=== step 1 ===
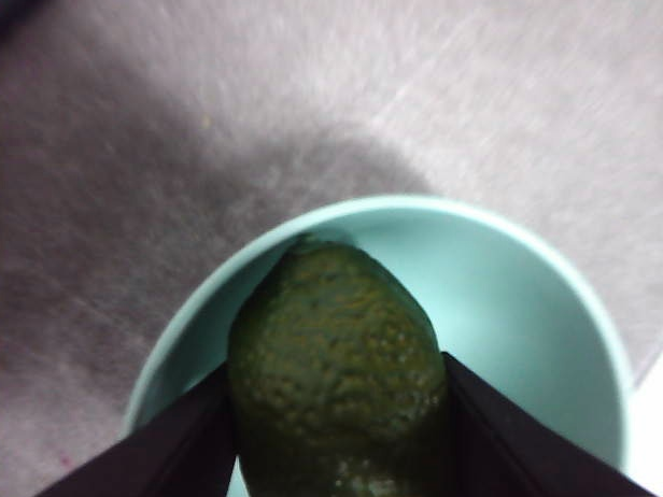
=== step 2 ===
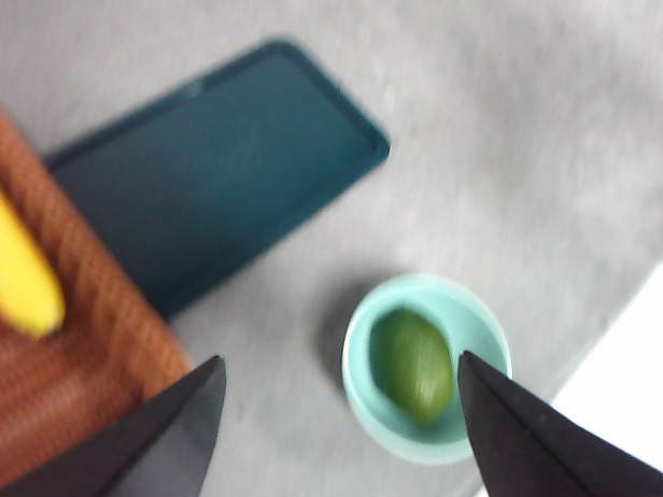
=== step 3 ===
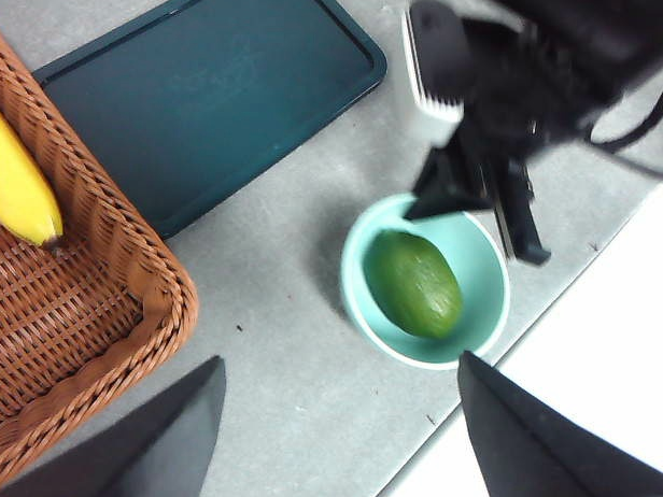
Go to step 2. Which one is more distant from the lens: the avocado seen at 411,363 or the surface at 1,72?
surface at 1,72
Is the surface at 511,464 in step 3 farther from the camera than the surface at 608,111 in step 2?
No
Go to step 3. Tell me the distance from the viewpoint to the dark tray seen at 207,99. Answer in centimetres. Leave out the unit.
40.5
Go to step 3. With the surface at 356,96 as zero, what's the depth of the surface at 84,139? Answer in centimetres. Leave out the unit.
-5.7
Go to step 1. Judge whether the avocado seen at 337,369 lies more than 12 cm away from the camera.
No
